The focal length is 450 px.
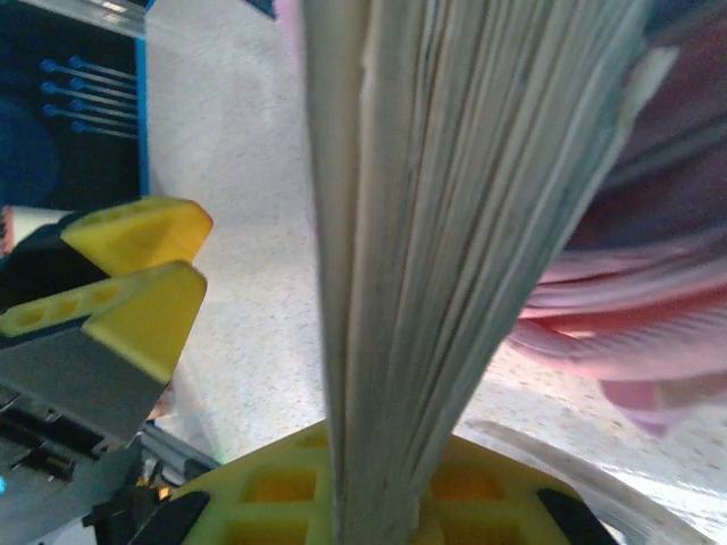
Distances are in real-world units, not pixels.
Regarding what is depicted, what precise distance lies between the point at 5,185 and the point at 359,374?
854 millimetres

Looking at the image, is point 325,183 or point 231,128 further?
point 231,128

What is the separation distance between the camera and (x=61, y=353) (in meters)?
0.138

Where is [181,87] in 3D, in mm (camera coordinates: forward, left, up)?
(648, 270, 278)

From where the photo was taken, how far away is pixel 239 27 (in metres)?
0.519

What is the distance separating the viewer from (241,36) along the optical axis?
51.5 centimetres

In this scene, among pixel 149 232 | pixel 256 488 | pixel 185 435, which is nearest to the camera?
pixel 256 488

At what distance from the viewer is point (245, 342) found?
20.30 inches

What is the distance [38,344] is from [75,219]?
9.6cm

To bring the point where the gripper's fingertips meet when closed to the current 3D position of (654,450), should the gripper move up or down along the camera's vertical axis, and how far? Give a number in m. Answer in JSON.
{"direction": "down", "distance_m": 0.052}

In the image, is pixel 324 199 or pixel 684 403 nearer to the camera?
pixel 324 199

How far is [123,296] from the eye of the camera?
0.145 meters

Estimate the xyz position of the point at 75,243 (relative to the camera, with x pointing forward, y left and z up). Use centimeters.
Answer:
(19.7, 12.9, 1.5)

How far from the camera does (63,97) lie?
733 millimetres

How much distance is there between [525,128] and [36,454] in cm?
19.6

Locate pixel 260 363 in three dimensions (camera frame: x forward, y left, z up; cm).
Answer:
(49.3, 11.6, -9.6)

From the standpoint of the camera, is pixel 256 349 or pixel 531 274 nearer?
pixel 531 274

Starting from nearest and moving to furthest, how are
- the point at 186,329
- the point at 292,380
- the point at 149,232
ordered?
the point at 186,329 → the point at 149,232 → the point at 292,380

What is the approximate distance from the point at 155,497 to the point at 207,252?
29.9cm

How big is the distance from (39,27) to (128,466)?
2.469ft

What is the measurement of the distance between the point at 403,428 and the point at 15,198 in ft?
2.803

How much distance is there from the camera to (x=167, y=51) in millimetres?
688

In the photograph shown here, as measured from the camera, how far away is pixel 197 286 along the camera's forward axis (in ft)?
0.530

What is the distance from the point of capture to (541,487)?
0.063 m

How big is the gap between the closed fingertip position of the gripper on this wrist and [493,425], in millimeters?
216

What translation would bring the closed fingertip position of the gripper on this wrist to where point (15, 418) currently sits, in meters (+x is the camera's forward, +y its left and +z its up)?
(0.059, 0.122, -0.014)

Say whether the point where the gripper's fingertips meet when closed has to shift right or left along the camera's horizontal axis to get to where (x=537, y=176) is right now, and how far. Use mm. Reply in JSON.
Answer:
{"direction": "right", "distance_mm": 18}
